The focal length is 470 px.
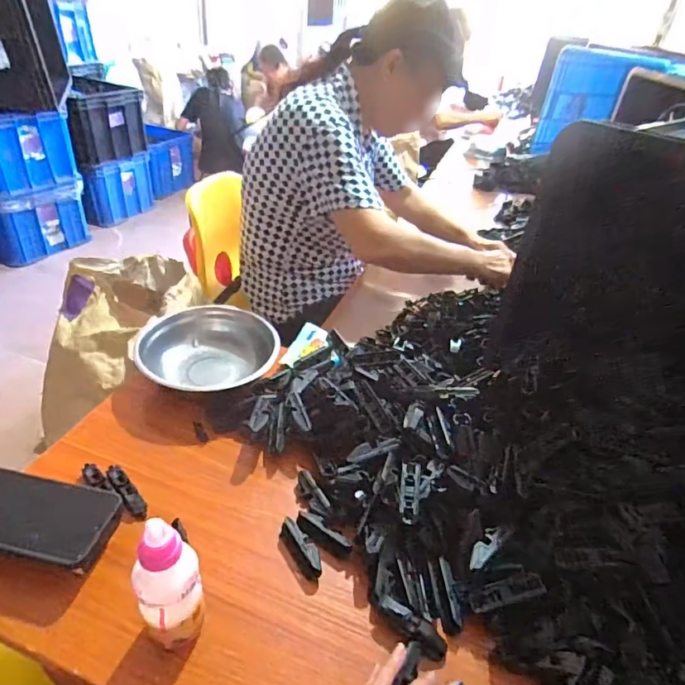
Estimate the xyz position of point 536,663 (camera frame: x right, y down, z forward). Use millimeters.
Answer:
(176, 292, 428)

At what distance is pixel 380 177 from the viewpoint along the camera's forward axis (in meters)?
1.236

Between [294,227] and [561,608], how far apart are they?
0.838 metres

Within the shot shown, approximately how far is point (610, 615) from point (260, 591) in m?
0.337

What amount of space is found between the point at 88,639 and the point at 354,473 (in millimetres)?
300

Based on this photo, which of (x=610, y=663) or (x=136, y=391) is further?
(x=136, y=391)

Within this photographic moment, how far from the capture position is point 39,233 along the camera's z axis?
2.320m

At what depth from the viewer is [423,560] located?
50.5 cm

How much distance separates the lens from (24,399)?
1.462m

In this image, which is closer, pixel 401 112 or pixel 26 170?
pixel 401 112

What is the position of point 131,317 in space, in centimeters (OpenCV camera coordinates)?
(-43.6, -5.2, 97.0)

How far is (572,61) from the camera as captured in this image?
2067mm

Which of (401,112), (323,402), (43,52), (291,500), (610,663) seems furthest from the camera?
(43,52)

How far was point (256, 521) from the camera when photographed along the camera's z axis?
540mm

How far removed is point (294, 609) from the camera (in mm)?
473

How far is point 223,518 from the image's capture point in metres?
0.540

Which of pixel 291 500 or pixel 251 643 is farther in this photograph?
pixel 291 500

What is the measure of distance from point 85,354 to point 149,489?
0.467 metres

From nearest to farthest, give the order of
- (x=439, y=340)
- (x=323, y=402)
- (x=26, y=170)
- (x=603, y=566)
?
(x=603, y=566), (x=323, y=402), (x=439, y=340), (x=26, y=170)

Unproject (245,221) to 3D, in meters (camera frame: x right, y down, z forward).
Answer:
(-0.223, -0.278, 1.081)

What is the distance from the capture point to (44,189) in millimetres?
2264

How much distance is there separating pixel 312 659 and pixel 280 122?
89.2 centimetres

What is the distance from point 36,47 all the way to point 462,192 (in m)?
1.830
